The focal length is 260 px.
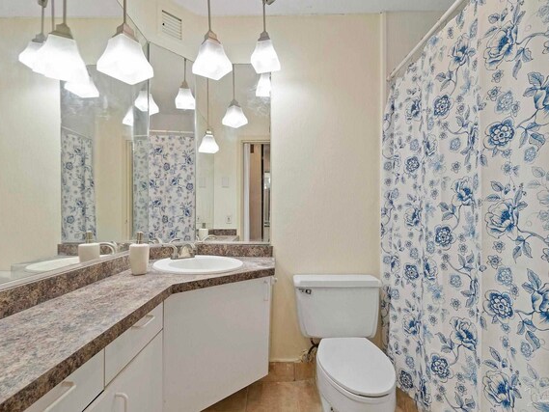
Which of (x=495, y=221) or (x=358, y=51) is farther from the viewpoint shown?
(x=358, y=51)

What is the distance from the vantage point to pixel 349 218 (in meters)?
1.76

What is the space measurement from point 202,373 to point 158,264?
1.85ft

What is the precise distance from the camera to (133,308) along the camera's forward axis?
837 mm

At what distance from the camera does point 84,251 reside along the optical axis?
3.71 feet

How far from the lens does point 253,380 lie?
1.39 meters

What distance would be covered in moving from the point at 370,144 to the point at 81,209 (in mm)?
1661

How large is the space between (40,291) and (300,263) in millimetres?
1298

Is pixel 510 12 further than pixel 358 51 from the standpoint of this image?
No

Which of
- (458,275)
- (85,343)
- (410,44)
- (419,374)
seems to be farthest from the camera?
(410,44)

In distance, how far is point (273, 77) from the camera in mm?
1748

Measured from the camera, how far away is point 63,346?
0.60 metres

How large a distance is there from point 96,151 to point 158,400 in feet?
3.76

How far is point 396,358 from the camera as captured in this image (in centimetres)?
154

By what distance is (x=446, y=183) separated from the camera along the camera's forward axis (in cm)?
111

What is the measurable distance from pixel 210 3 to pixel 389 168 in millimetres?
1533

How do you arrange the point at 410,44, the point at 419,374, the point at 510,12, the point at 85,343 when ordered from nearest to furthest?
the point at 85,343
the point at 510,12
the point at 419,374
the point at 410,44

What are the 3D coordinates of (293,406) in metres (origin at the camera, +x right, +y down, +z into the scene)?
(0.11, 1.12, 1.48)

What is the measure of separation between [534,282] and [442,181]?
49 centimetres

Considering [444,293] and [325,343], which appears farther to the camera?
[325,343]

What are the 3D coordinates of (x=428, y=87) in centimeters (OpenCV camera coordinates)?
(70, -54, 122)

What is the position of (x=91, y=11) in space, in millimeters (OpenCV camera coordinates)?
(-838, -891, 1195)

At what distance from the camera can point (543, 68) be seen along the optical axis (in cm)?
75
